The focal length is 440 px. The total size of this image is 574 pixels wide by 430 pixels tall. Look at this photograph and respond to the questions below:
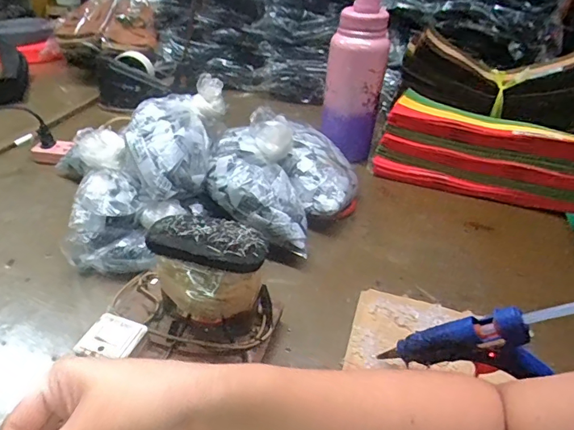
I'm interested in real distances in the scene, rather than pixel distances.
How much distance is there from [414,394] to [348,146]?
0.559 meters

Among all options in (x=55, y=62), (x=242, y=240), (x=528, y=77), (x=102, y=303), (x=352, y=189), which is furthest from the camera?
(x=55, y=62)

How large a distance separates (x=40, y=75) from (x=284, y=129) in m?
0.791

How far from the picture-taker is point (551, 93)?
707 millimetres

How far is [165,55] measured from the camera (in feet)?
3.353

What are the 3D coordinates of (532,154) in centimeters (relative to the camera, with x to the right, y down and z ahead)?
(34.2, -8.5, 65.0)

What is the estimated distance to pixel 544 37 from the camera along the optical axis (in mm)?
722

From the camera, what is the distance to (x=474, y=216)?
2.190 ft

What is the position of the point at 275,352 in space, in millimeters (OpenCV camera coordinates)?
(-12, 133, 428)

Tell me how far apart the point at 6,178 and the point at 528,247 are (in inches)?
30.56

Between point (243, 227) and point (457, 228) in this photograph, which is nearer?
point (243, 227)

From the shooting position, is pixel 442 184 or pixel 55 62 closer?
pixel 442 184

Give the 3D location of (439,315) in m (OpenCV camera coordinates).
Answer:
(0.159, 0.105, 0.479)

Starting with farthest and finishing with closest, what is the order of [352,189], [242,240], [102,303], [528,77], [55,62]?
[55,62] → [528,77] → [352,189] → [102,303] → [242,240]

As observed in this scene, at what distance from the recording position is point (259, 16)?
958 millimetres

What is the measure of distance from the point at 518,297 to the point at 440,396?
0.980 ft

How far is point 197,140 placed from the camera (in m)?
0.556

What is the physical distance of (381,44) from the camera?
2.229 feet

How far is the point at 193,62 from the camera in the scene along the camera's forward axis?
1.013m

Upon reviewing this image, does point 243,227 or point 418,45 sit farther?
point 418,45

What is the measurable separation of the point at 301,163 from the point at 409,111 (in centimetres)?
20.7

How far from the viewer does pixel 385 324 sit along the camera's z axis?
463 millimetres

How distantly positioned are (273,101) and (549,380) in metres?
0.846
